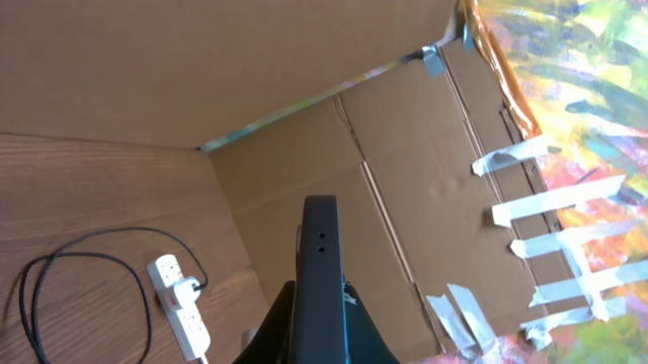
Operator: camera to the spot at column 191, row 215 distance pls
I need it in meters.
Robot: 0.829
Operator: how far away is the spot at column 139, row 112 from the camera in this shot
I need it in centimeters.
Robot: 59.9
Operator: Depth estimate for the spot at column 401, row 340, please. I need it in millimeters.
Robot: 955
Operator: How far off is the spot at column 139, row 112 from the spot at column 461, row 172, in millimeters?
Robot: 790
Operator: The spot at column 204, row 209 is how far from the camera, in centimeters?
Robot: 88.8
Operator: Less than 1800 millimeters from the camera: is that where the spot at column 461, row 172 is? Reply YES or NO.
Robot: YES
